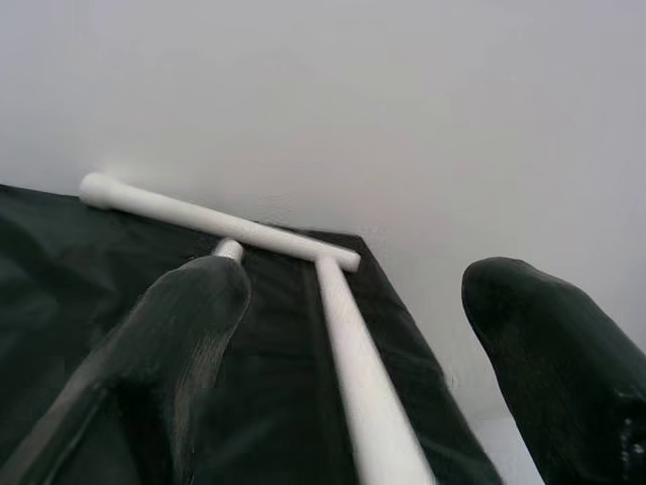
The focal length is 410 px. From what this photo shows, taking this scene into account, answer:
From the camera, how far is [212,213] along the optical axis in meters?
0.589

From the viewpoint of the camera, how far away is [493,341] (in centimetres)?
8.9

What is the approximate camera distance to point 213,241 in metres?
0.578

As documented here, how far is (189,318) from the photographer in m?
0.070

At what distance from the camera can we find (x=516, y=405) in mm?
79

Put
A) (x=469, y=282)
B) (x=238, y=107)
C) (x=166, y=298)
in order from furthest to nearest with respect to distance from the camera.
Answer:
1. (x=238, y=107)
2. (x=469, y=282)
3. (x=166, y=298)

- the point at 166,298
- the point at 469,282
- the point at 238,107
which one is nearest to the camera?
the point at 166,298

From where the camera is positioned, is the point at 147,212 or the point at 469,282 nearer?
the point at 469,282

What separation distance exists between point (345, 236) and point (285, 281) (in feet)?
0.447

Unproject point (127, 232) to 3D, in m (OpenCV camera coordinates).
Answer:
(-0.260, -0.006, 0.543)

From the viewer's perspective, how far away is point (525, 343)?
0.251ft

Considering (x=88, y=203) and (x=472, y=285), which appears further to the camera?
(x=88, y=203)

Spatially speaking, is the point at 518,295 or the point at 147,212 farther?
the point at 147,212

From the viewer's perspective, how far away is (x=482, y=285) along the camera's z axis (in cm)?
9.4

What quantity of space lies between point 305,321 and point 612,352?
39.3 cm

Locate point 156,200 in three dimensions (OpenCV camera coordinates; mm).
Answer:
(-235, -52, 579)

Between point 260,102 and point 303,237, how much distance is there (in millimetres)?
193

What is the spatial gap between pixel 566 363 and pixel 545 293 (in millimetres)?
15

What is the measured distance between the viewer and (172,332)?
6.6cm

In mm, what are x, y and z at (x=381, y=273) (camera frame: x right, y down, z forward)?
(81, 50, 569)

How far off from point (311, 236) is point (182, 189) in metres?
0.196

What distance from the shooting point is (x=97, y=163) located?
1.817ft
